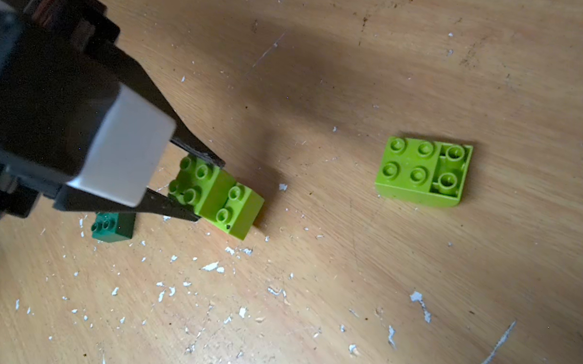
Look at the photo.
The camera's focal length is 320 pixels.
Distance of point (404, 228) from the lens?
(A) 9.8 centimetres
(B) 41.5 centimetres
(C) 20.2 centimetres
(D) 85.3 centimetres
C
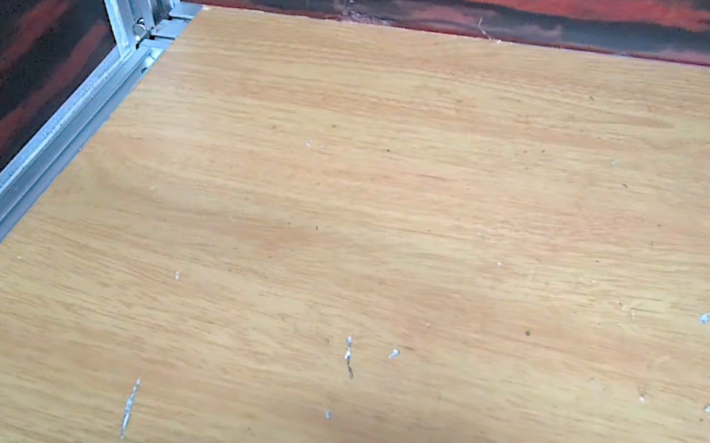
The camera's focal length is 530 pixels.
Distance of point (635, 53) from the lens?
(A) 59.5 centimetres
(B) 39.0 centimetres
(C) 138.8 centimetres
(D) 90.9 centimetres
B
